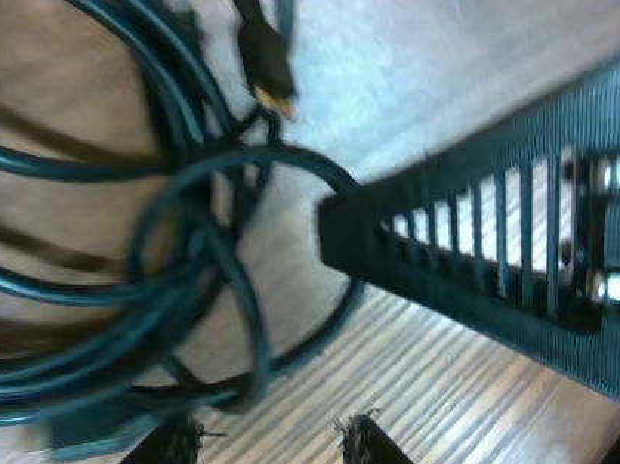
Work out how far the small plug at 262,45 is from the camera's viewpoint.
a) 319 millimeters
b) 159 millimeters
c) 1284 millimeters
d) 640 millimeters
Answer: b
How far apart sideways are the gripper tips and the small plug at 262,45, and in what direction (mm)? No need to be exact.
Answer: 5 millimeters left.
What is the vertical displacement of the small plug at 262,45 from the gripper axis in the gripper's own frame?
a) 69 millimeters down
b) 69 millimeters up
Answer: b
